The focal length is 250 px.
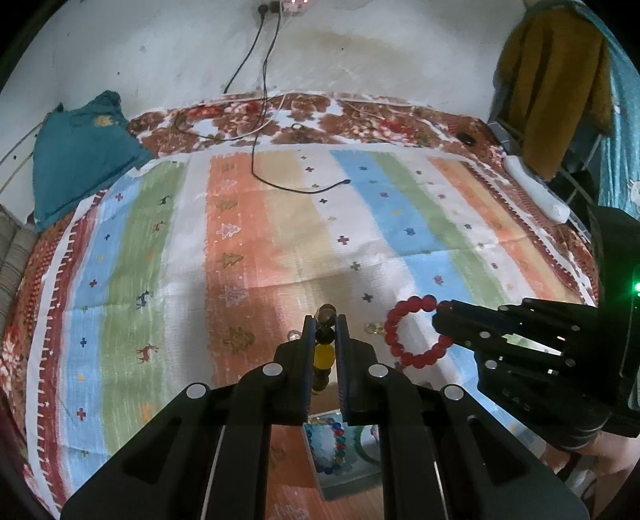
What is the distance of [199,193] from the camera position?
0.444 meters

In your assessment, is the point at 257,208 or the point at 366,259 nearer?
the point at 366,259

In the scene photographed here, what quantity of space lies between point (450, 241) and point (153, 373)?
0.561 meters

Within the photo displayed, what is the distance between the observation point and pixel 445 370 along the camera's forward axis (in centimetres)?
28.9

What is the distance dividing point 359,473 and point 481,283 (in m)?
0.392

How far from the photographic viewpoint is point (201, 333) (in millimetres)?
279

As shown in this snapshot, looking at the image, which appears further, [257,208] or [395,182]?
[395,182]

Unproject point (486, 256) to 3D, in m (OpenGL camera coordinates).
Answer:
(0.359, 0.016, -0.459)

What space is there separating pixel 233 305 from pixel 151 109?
0.878 meters

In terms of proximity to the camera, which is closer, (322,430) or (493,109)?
(322,430)

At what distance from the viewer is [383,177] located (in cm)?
57.9

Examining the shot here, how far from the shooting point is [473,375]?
0.284 m

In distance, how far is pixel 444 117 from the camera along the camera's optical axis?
0.907 meters

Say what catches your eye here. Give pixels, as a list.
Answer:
- blue bead bracelet (330,444)
- grey tray (343,482)
- teal pillow (80,156)
- black cable (309,193)
- yellow-and-dark bead bracelet (323,356)

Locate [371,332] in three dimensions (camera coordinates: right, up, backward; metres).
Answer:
(0.064, -0.093, -0.324)

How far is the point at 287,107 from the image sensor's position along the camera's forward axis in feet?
2.380

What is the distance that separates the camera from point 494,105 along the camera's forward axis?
0.894 meters

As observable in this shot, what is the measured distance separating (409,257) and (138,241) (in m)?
0.489
